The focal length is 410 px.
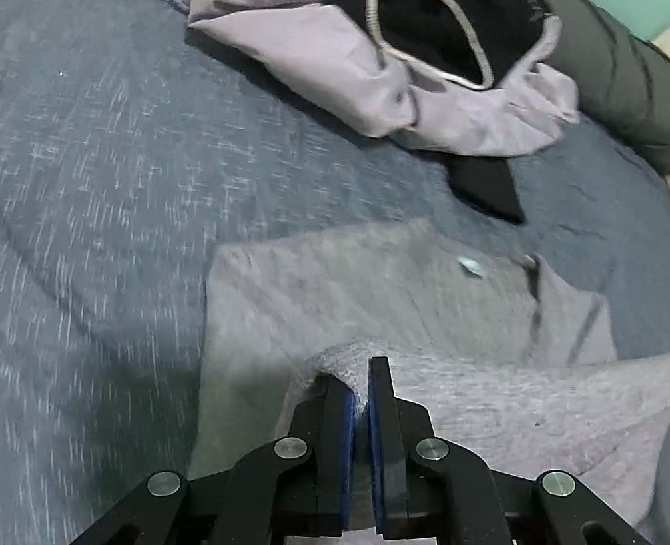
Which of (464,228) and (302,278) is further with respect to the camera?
(464,228)

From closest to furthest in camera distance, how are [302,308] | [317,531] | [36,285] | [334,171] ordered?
[317,531] < [36,285] < [302,308] < [334,171]

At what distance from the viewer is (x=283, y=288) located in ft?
0.833

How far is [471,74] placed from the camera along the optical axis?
363mm

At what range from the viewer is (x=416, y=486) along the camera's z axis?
0.236 ft

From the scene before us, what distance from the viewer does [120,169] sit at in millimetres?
232

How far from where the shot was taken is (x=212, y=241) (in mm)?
247

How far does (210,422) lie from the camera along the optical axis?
0.660 feet

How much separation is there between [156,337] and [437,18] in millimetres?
360

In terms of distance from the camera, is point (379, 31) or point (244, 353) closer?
point (244, 353)

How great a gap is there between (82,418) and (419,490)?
0.600 feet

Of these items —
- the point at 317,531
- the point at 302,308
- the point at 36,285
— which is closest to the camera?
the point at 317,531

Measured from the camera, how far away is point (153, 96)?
26.2 cm

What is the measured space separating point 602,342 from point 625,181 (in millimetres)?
523

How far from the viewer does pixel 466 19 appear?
0.337 m

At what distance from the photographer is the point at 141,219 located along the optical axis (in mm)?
229

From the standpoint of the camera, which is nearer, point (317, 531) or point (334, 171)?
point (317, 531)

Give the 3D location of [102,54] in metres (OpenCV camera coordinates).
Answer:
(-0.186, -0.167, 0.250)

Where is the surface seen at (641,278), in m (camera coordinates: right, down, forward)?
(0.534, 0.017, 0.568)

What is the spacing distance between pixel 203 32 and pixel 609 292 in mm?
578

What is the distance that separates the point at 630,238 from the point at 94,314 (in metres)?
0.793

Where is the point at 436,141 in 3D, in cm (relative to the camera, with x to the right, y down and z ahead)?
(9.3, -12.0, 35.3)

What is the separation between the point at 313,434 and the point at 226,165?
0.741ft
